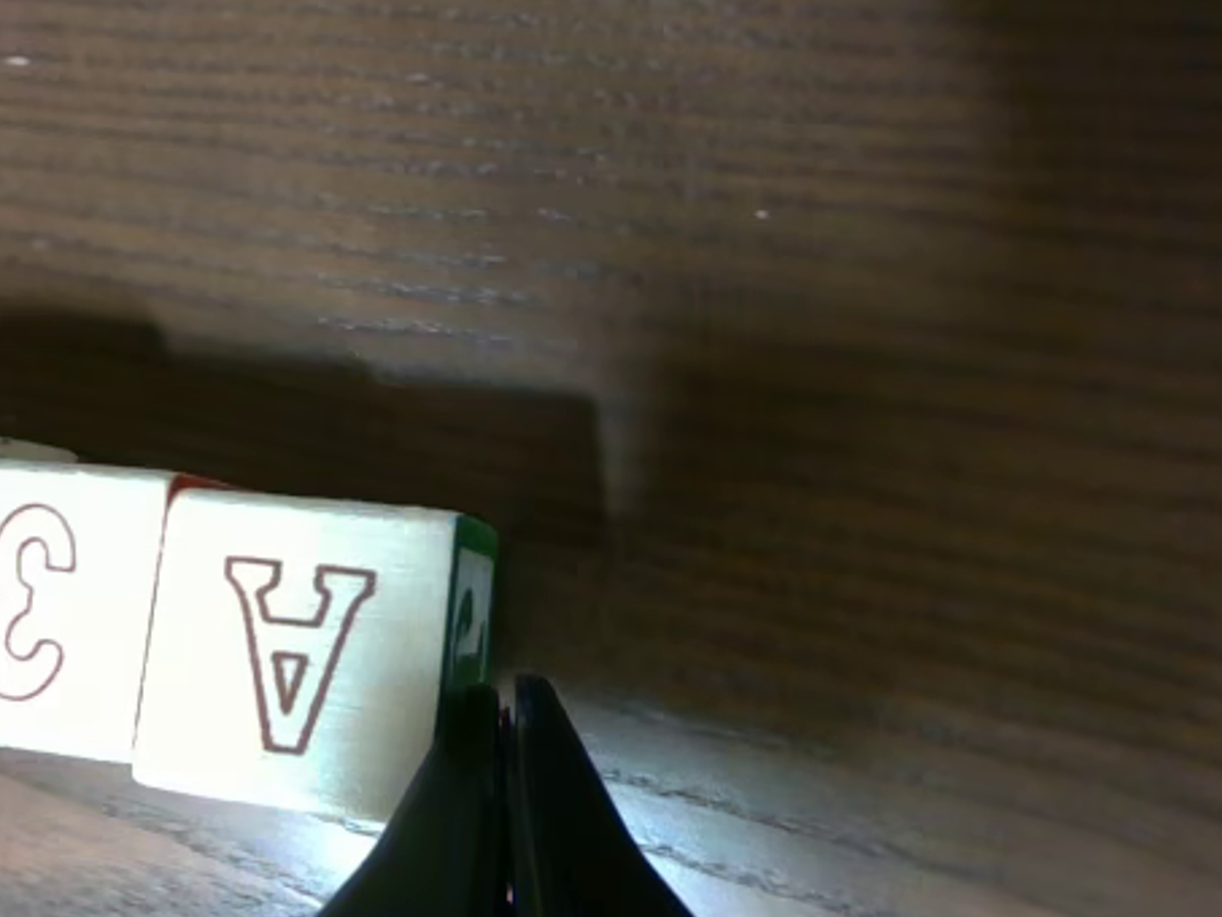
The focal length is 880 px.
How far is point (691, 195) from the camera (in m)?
0.10
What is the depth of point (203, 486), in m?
0.09
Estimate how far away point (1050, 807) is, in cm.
10.0
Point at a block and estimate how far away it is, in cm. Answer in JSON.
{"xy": [319, 629], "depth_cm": 8.3}
